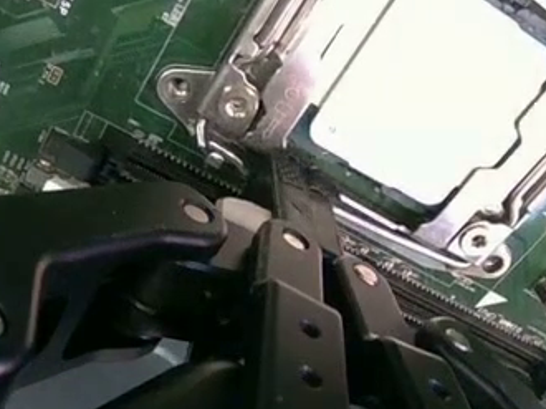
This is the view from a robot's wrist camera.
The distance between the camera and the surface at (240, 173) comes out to 0.156 m.
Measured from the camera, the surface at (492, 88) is 0.145 m away.
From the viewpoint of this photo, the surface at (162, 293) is 0.105 m away.
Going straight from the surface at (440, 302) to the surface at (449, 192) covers 0.036 m.
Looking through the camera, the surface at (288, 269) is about 0.109 m away.
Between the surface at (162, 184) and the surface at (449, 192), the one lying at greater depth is the surface at (449, 192).
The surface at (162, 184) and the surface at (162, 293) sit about 0.020 m from each other.
